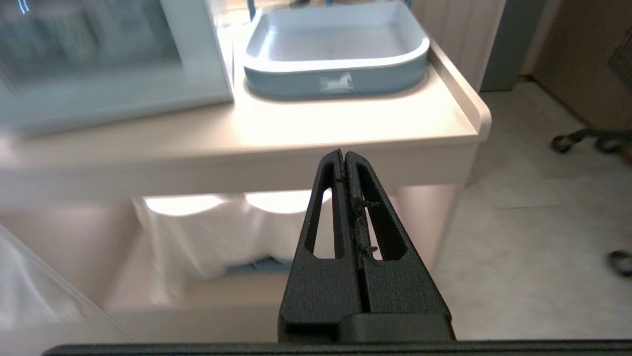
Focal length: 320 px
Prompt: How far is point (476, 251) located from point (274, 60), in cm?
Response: Approx. 113.7 cm

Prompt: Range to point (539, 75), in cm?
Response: Approx. 216.1 cm

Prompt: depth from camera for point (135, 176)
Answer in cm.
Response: Approx. 49.0 cm

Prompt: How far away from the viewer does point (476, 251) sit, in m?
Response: Approx. 1.335 m

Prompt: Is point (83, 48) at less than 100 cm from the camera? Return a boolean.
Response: True

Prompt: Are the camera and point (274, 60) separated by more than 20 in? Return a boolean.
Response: True

